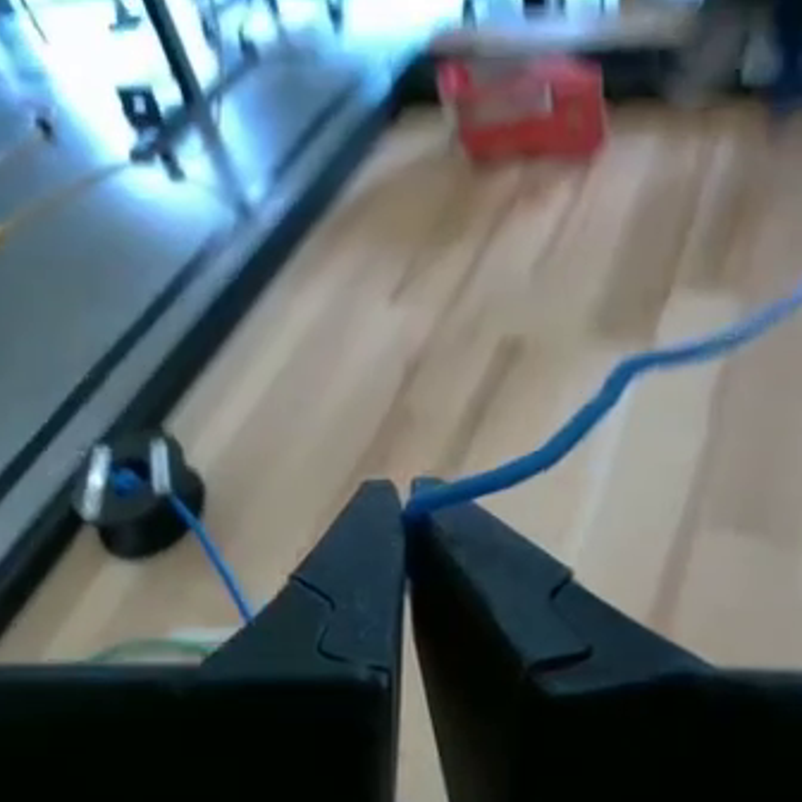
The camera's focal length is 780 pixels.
| the spool near 132,514 width estimate | 6 cm |
